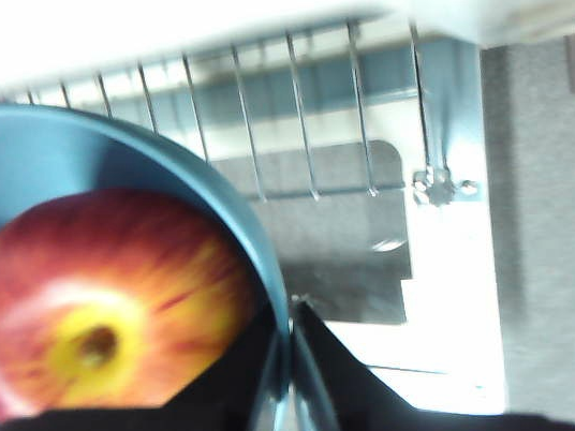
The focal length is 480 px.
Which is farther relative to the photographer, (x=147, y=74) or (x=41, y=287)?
(x=147, y=74)

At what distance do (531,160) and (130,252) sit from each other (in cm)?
18.6

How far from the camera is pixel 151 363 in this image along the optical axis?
0.12 meters

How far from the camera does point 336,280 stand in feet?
0.93

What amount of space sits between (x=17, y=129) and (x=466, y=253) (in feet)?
0.58

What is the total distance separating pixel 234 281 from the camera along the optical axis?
0.428ft

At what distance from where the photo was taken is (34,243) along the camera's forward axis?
12.3cm

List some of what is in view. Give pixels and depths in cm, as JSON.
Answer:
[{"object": "apple", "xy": [99, 303], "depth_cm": 12.0}]

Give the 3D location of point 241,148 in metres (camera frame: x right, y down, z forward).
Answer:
(-0.027, -0.040, 0.285)

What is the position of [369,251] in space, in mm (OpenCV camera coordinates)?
(46, 20, 269)

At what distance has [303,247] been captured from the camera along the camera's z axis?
286mm

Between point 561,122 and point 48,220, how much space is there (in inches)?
8.19

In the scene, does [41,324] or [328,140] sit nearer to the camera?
[41,324]

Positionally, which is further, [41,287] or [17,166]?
[17,166]

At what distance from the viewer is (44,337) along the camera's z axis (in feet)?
0.39

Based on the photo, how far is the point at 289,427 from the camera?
24.8 cm

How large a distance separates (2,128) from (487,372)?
21.2cm

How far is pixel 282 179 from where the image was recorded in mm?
279
